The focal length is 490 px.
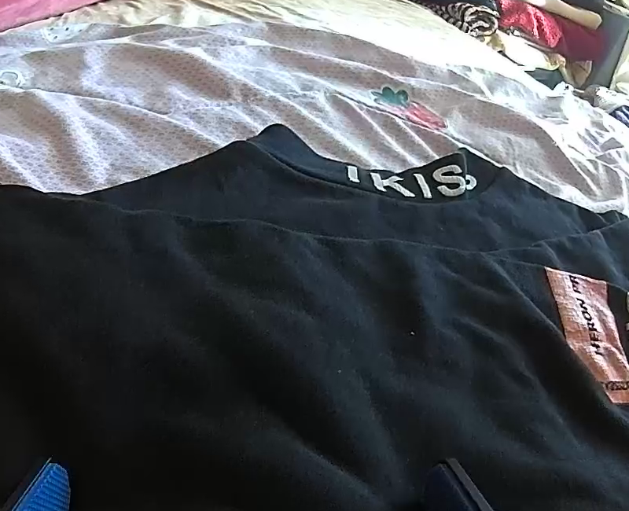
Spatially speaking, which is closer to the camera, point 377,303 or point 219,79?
point 377,303

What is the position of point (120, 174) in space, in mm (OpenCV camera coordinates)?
(-94, -43, 224)

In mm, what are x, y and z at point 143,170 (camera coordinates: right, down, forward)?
(-84, -45, 231)

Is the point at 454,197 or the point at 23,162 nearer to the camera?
the point at 23,162

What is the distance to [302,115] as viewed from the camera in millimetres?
313

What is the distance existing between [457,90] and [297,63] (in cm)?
14.4

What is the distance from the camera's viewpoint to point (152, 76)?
311 millimetres

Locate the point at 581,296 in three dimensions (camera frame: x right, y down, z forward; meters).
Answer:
(0.127, 0.014, 0.205)

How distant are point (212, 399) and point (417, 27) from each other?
1.01 meters

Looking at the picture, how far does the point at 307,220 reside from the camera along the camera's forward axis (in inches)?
7.97

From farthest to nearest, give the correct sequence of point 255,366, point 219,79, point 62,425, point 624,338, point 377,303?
point 219,79
point 624,338
point 377,303
point 255,366
point 62,425

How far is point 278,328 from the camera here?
134mm

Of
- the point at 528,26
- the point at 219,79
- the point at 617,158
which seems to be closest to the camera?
the point at 219,79

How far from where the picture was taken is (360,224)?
0.21m

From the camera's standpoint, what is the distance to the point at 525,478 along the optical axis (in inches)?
4.47

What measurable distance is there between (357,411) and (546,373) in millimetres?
82

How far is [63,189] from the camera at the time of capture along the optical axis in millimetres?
205

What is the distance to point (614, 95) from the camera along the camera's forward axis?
4.529 ft

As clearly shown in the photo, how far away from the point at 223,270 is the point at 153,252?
2.3 centimetres

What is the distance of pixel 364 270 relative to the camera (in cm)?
17.7

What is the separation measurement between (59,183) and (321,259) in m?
0.13

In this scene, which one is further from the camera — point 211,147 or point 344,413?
point 211,147

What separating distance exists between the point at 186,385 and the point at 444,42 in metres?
0.91
